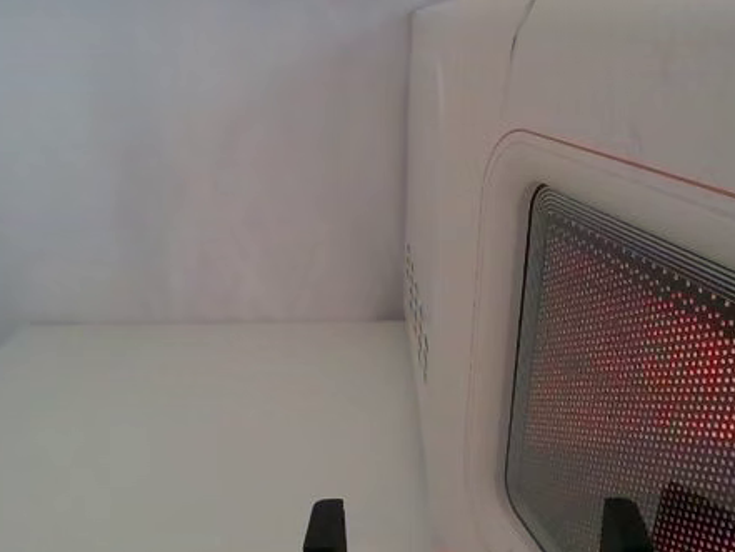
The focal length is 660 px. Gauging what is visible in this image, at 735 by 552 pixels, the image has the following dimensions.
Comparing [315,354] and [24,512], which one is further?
[315,354]

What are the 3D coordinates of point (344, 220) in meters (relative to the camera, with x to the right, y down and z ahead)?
(-0.018, -0.045, 0.555)

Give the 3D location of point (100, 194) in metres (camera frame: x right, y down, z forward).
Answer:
(-0.209, -0.064, 0.546)

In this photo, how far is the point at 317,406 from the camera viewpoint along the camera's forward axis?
464mm

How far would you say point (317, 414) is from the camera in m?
0.45

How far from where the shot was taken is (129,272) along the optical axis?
568 millimetres

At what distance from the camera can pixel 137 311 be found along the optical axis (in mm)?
578

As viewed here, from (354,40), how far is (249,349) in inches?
9.93

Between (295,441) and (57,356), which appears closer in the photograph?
(295,441)

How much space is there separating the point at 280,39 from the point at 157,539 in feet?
1.16

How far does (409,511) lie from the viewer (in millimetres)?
367

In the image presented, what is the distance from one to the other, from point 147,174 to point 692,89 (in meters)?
0.47

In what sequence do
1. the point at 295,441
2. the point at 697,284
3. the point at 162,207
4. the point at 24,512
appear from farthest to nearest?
the point at 162,207 > the point at 295,441 > the point at 24,512 > the point at 697,284

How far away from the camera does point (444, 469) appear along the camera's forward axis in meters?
0.33

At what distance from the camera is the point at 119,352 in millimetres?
533

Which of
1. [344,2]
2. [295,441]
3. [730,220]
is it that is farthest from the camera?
[344,2]

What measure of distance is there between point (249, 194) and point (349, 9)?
0.533ft

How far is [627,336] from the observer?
176mm

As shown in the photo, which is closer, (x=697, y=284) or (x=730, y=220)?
(x=730, y=220)

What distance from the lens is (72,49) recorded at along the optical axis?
508 mm

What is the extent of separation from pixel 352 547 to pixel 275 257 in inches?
11.05

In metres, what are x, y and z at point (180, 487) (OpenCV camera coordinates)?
(-0.106, 0.122, 0.387)

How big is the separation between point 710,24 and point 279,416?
37.7 centimetres
